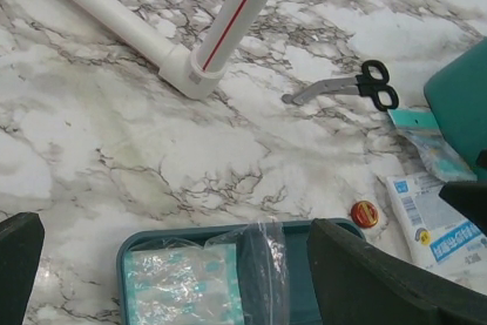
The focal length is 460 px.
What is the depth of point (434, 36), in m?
0.569
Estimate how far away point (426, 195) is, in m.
0.451
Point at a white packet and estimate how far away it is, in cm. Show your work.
Pixel: (448, 245)
Opposite edges: (390, 177), (468, 270)
Size in pixels = √((468 − 390)² + (270 − 177)²) = 121 px
Actual size ≈ 11.4 cm
Distance = focal length × actual size / size in pixels = 460 × 11.4 / 121 = 43.3 cm
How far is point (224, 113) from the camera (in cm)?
43.0
